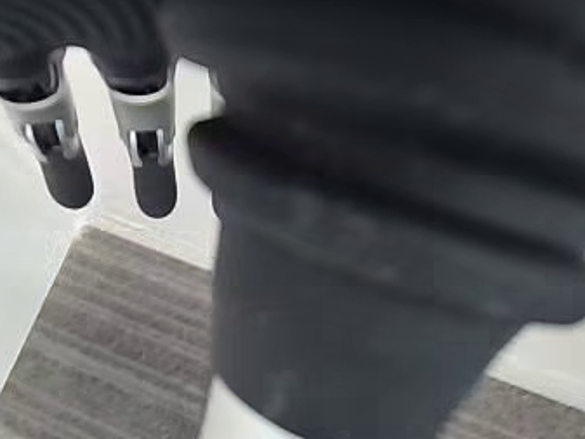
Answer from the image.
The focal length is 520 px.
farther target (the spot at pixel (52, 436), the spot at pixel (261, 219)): The spot at pixel (52, 436)
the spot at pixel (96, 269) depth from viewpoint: 60.1 cm
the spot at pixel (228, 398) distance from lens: 7.5 cm
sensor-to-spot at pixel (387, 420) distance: 6.6 cm
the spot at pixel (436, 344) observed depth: 6.3 cm
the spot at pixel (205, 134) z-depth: 6.5 cm
